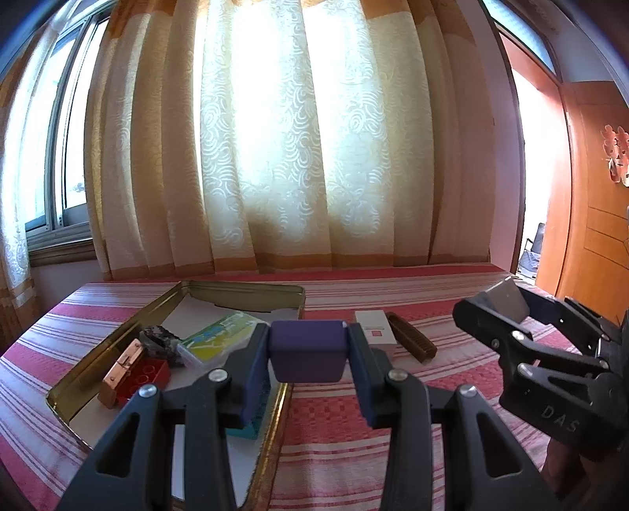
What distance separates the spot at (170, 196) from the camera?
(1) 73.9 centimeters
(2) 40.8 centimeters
2

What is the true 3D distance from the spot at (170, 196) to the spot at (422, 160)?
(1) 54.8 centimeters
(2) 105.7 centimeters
1

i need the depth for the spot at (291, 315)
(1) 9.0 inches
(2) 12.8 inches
2

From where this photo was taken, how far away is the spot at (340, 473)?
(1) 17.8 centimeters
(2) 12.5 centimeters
2

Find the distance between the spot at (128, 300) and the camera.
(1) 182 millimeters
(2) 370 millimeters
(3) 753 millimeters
2

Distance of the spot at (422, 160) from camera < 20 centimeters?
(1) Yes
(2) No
2

